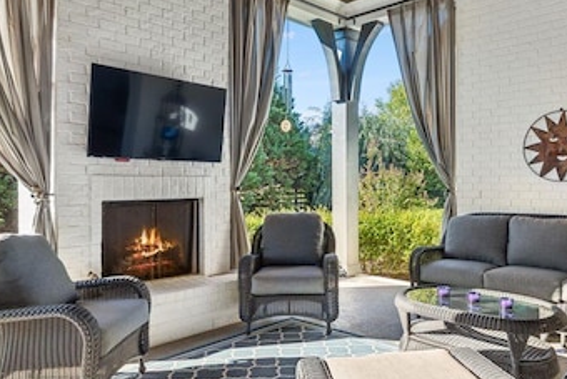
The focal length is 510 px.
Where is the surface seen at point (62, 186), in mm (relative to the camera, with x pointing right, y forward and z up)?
(-1594, 3939, 18)

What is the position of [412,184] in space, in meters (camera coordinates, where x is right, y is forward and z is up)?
(1.87, 7.15, 0.07)

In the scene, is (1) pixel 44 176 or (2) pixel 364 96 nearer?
(1) pixel 44 176

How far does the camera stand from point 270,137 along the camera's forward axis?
26.1 feet

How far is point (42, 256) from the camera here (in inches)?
120

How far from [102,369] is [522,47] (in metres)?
4.57

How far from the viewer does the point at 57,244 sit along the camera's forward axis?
388 cm

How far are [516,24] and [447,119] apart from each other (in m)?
1.14

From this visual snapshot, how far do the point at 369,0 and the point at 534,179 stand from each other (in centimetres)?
298

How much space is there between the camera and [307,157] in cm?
781

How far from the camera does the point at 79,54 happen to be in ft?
13.3

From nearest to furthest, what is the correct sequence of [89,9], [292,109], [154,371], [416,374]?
[416,374] < [154,371] < [89,9] < [292,109]

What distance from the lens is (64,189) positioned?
13.0 ft

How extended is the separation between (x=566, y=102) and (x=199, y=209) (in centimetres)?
357

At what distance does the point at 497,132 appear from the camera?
5037mm

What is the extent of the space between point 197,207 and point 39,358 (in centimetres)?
237

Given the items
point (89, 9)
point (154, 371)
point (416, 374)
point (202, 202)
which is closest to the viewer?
point (416, 374)

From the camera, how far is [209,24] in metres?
4.92

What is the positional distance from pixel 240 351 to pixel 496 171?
124 inches

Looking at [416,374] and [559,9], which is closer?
[416,374]

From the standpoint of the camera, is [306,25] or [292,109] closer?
[306,25]

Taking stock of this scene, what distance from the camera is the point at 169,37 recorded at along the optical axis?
463 cm

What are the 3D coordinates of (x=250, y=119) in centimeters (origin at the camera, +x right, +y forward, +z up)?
(-30, 523, 70)
